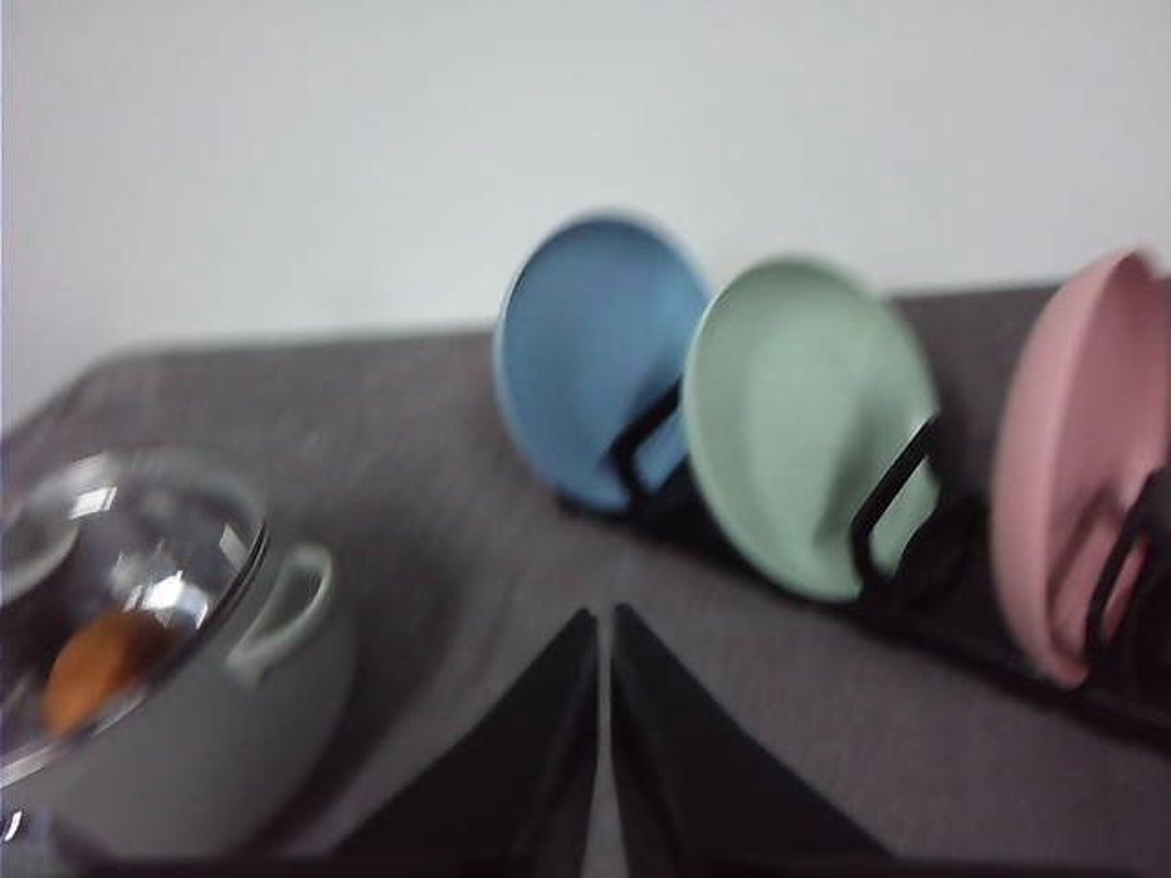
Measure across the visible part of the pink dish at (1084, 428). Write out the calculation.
Real size ≈ 17.5 cm
Edge pixels: (1029, 655), (1131, 251)
Size in the image = √((1131 - 1029)² + (655 - 251)²) = 417 px
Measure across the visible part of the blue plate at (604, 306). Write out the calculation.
Real size ≈ 18.0 cm
Edge pixels: (536, 471), (641, 223)
Size in the image = √((641 - 536)² + (471 - 223)²) = 269 px
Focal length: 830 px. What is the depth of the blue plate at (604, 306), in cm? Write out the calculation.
Depth = focal length × real size / size in the image = 830 × 18.0 / 269 = 55.5 cm
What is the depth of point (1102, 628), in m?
0.372
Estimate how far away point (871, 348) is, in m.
0.514
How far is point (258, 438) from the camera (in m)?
0.792
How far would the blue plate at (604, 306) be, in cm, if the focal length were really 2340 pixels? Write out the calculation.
Depth = focal length × real size / size in the image = 2340 × 18.0 / 269 = 156.6 cm
